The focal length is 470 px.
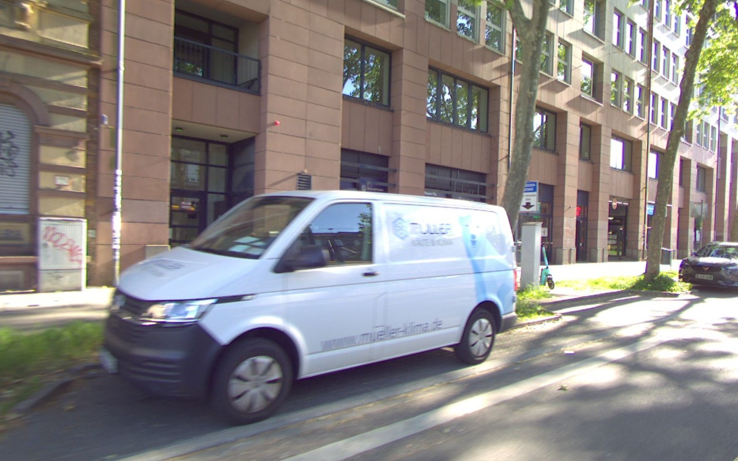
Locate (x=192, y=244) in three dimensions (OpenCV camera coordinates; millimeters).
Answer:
(-1690, 134, 4460)

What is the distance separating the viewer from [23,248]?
9.35 m

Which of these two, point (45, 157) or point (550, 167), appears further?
point (550, 167)

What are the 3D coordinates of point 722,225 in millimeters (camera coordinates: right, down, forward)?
(30970, -421, 41348)

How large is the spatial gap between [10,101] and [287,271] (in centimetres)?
900

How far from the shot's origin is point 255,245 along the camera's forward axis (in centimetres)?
391

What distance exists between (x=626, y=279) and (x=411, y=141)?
7994 millimetres

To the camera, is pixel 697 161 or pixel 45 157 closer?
pixel 45 157

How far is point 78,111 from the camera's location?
9839mm

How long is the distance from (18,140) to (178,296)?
28.0 feet

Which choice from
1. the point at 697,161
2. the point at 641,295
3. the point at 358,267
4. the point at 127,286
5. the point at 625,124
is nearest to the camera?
the point at 127,286

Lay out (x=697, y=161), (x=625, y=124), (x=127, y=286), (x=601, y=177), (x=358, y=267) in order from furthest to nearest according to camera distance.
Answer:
(x=697, y=161), (x=625, y=124), (x=601, y=177), (x=358, y=267), (x=127, y=286)

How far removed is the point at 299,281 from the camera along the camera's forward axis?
3953 millimetres

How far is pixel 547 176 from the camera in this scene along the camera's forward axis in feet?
74.1

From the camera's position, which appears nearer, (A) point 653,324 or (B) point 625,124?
(A) point 653,324

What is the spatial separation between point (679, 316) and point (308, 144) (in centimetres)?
986

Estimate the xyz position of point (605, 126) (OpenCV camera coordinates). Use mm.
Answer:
(12733, -5408, 25503)

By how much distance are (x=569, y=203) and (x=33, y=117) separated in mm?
21656

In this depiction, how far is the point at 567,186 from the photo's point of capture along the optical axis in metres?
23.1

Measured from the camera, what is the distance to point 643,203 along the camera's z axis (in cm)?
2915

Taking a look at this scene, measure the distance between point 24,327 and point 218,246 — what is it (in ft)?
13.1

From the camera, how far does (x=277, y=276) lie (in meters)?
3.85

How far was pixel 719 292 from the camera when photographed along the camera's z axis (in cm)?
1365
